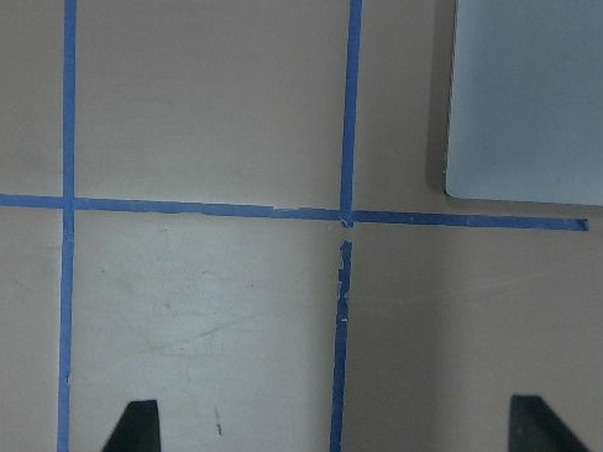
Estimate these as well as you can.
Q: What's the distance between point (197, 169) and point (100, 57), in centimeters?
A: About 12.4 centimeters.
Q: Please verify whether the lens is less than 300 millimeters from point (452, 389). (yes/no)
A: No.
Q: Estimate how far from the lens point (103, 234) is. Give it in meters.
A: Close to 0.490 meters.
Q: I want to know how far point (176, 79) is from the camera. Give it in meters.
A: The camera is 0.475 meters from point (176, 79).
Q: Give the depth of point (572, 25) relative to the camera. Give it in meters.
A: Its depth is about 0.465 meters.
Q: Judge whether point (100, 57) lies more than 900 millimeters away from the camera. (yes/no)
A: No.
